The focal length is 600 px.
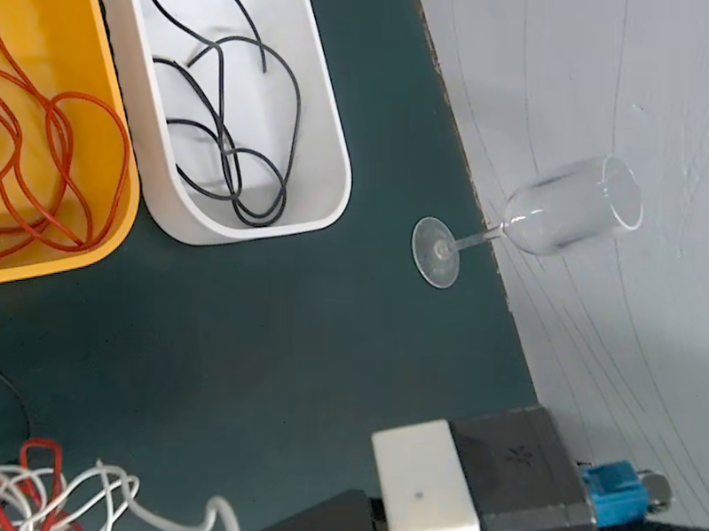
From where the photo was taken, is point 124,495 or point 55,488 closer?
point 55,488

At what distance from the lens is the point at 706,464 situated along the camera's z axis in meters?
0.668

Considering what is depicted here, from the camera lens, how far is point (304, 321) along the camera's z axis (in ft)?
1.628

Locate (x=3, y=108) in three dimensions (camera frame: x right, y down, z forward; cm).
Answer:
(-21.8, -9.2, 33.8)

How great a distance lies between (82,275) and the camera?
1.207ft

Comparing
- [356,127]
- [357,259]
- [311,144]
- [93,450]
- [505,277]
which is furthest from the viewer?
[505,277]

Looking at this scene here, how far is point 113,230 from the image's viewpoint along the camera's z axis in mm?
331

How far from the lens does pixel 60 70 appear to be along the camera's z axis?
0.370 m

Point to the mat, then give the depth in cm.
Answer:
(309, 363), 49.0 cm

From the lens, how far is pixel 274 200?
496 mm

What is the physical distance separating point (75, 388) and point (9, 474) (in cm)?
6.1

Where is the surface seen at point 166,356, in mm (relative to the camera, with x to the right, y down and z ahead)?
(-133, 60, 399)

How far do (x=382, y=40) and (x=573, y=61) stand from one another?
0.651 feet

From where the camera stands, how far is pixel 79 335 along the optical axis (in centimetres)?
35.8

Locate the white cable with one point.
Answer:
(180, 525)

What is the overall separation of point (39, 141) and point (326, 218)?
0.207m

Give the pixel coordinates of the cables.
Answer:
(34, 519)

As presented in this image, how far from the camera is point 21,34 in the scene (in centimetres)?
36.7

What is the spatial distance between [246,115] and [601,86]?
38.3cm
